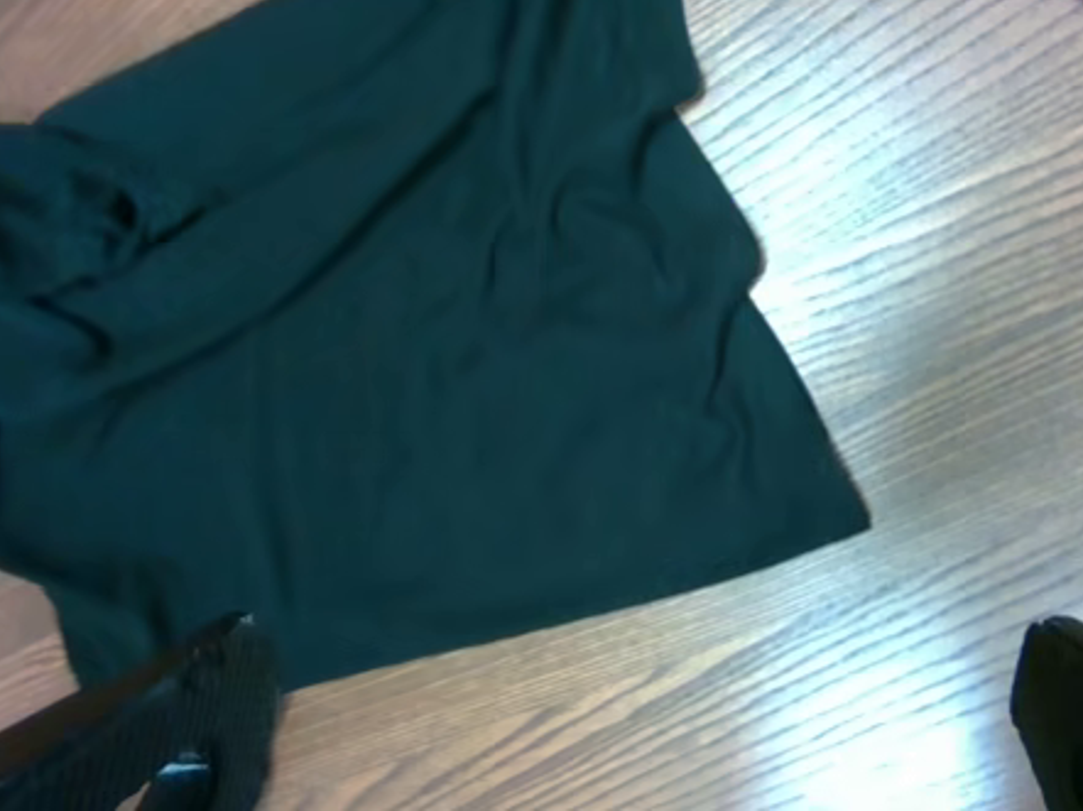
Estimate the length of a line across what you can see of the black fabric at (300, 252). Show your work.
Actual size ≈ 38.6 cm
Edges: (225, 23), (430, 649)
Size in the image = √((430 - 225)² + (649 - 23)²) = 659 px
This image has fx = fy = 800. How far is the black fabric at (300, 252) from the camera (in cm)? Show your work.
Distance = focal length × actual size / size in the image = 800 × 38.6 / 659 = 46.9 cm
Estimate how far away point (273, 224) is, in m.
0.462
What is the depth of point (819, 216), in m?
0.386
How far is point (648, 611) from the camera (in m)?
0.428
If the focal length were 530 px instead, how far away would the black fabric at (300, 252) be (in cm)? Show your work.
Distance = focal length × actual size / size in the image = 530 × 38.6 / 659 = 31.0 cm
